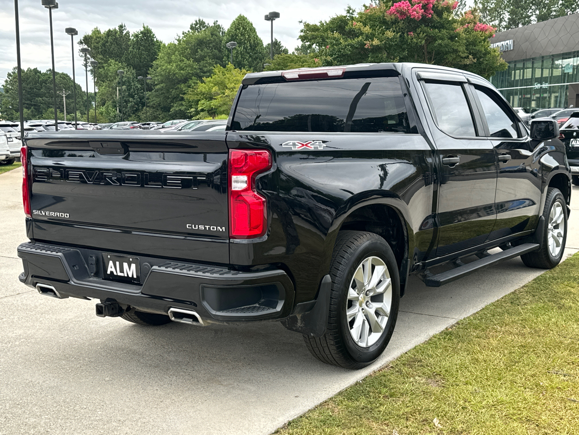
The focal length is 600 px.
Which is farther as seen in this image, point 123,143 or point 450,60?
point 450,60

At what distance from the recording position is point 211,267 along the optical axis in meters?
3.20

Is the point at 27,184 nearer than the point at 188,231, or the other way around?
the point at 188,231

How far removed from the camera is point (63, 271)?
3.65 metres

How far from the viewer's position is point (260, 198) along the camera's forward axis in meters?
3.13

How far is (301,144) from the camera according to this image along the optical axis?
3.34 meters

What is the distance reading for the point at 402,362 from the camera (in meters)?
3.95

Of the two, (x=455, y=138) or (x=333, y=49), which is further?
(x=333, y=49)

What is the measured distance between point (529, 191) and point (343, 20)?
82.6ft

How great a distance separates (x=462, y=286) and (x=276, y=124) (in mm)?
2578

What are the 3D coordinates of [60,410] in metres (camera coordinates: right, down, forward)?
(-1.27, 1.08, 3.36)

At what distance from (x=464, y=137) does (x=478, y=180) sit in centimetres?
37

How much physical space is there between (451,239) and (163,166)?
2.50m

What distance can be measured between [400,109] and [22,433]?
3.23m

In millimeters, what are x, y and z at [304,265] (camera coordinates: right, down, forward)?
(84, 268, 3371)

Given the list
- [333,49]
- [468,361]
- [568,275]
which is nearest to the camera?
[468,361]

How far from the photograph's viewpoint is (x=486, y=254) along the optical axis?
5617 mm

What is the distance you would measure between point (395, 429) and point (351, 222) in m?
1.44

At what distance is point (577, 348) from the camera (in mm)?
4102

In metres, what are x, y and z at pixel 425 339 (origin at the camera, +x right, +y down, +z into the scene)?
(0.99, 0.89, 4.38)

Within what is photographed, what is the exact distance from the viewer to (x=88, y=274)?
144 inches

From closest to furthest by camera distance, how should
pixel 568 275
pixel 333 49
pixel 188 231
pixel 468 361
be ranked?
pixel 188 231 < pixel 468 361 < pixel 568 275 < pixel 333 49

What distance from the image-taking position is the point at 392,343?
438cm
